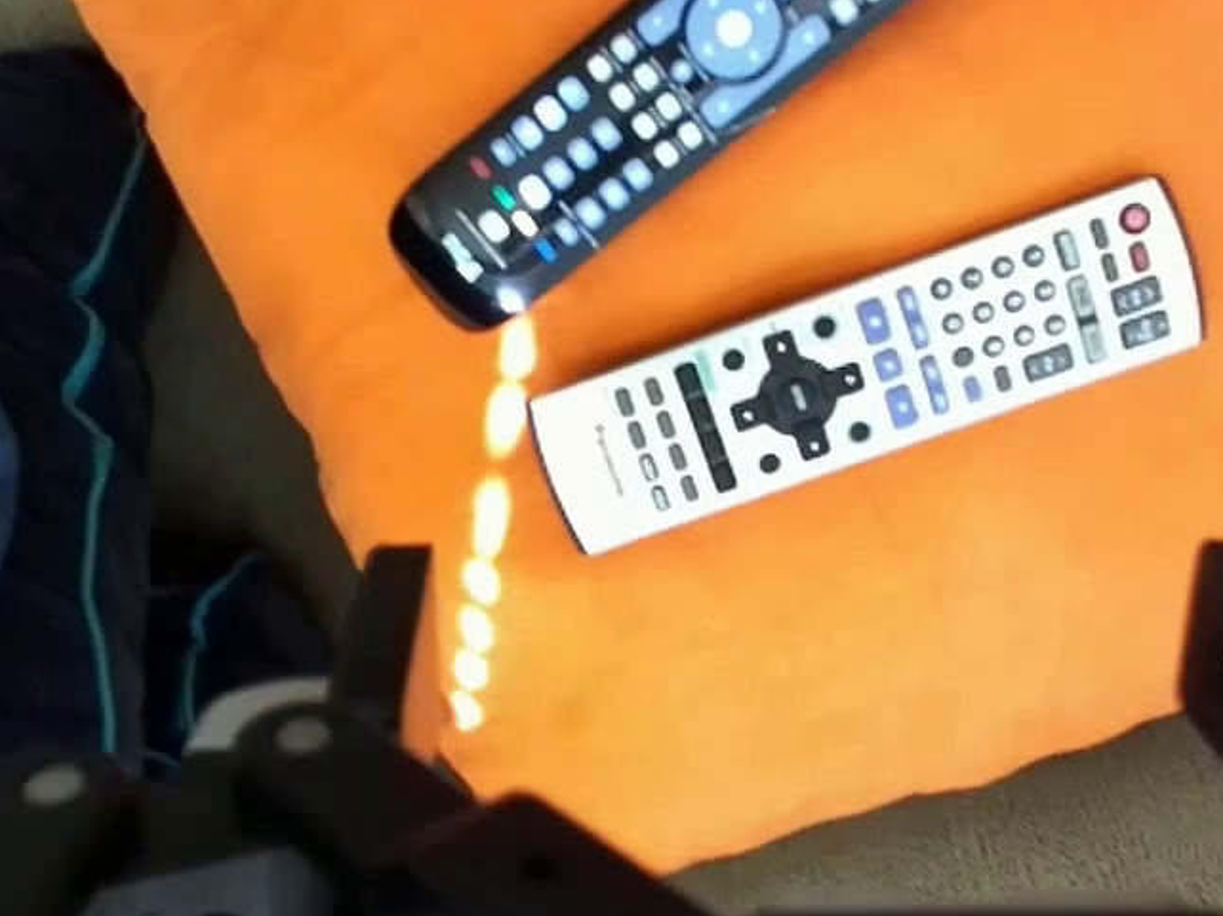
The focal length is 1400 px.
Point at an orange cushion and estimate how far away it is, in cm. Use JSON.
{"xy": [945, 650], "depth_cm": 42.7}
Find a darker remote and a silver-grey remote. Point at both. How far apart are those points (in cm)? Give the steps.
Darker remote: pixel (734, 23), depth: about 37.8 cm
Silver-grey remote: pixel (865, 364), depth: about 40.0 cm
Gap in the image plane: about 10.0 cm
Depth gap = 40.0 - 37.8 = 2.2 cm
Straight-line distance = sqrt(gap in the image plane^2 + depth gap^2) = sqrt(10.0^2 + 2.2^2) = 10.2 cm
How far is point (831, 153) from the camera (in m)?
0.39
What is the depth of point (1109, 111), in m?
0.39
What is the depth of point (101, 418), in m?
0.52
